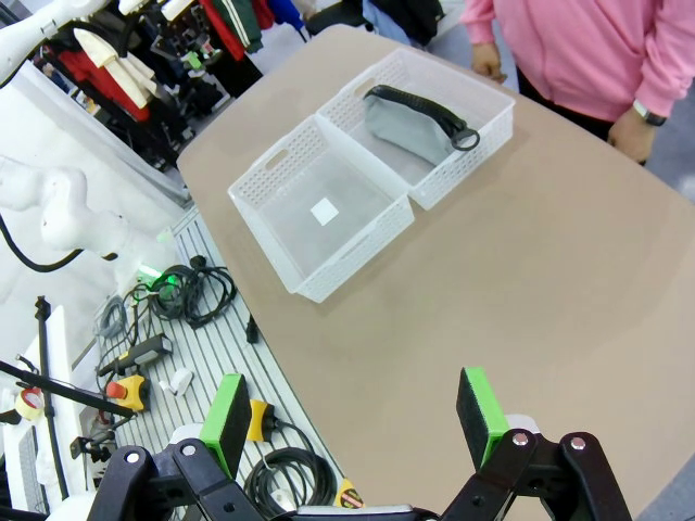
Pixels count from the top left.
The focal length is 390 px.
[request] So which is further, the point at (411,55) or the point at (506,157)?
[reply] The point at (411,55).
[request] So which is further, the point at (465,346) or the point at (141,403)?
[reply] The point at (141,403).
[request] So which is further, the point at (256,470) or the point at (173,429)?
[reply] The point at (173,429).
